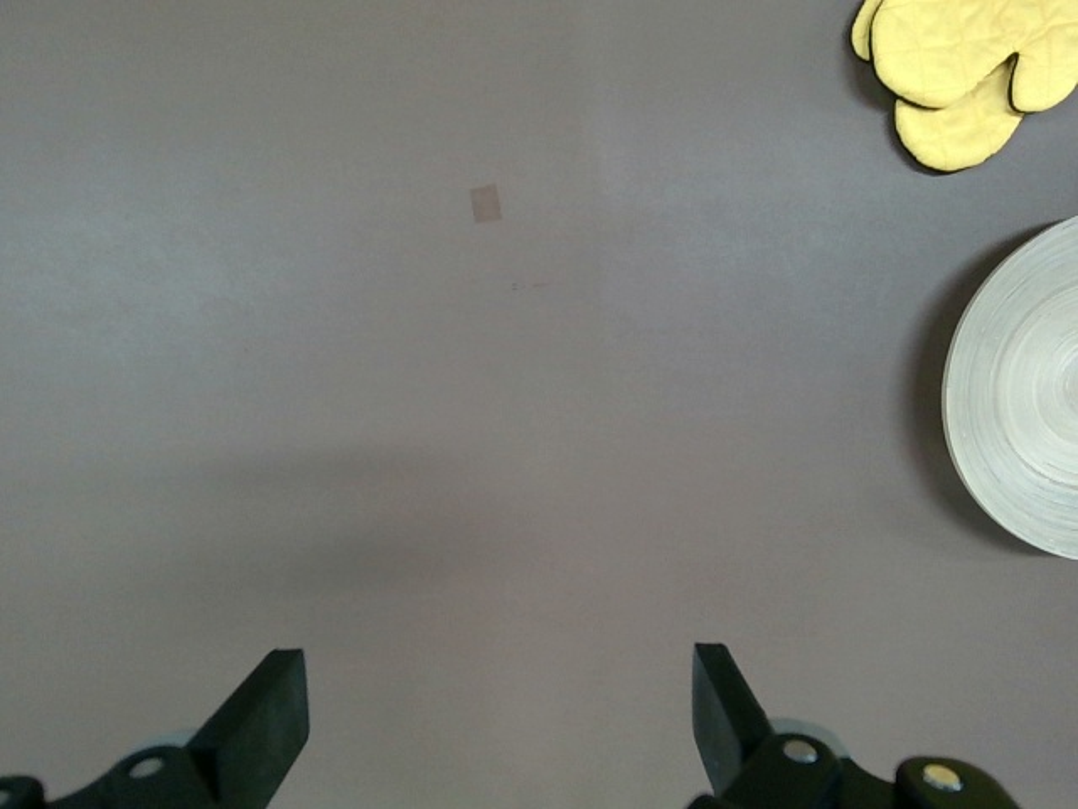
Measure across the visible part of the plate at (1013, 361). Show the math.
Real span ≈ 23.6 cm
Edges: (1010, 255), (1010, 531)
Span in the image = 531 - 255 = 276 px
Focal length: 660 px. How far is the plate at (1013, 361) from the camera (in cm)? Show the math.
Distance = focal length * real span / span in the image = 660 * 23.6 / 276 = 56.4 cm
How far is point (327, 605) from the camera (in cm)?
61.4
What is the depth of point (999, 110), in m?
0.530
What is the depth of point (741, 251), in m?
0.564
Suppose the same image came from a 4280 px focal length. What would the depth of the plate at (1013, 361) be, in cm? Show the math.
Distance = focal length * real span / span in the image = 4280 * 23.6 / 276 = 366.0 cm
